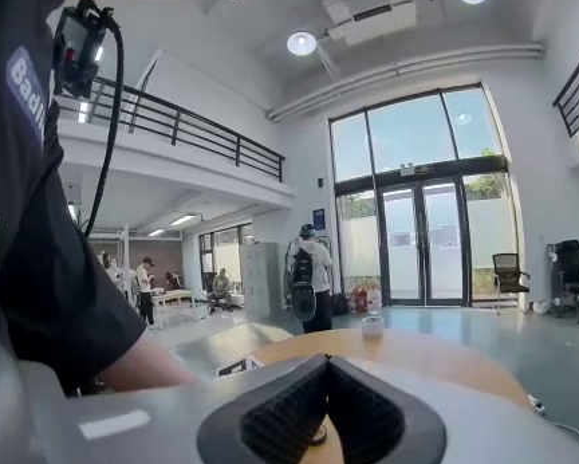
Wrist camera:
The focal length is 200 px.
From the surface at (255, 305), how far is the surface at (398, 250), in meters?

3.414 meters

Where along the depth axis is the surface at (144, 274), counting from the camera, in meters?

3.829 meters

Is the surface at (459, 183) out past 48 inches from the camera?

Yes

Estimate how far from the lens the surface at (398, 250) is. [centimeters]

343.9 centimeters

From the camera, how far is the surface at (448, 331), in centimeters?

188.8 centimeters

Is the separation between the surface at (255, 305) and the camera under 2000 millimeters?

No

